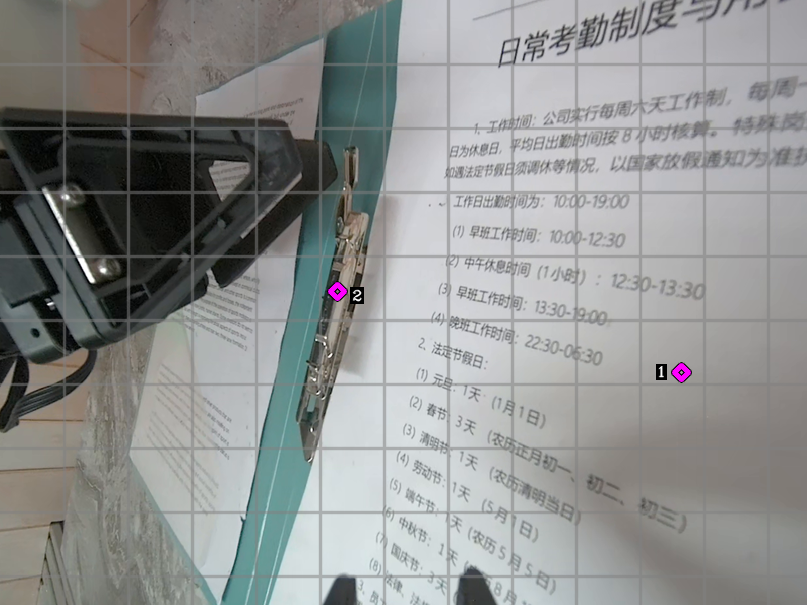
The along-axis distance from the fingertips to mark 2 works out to 10.7cm.
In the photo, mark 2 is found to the left of the gripper.
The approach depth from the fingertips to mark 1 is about 2.7cm.
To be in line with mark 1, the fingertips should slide 6.8cm right.
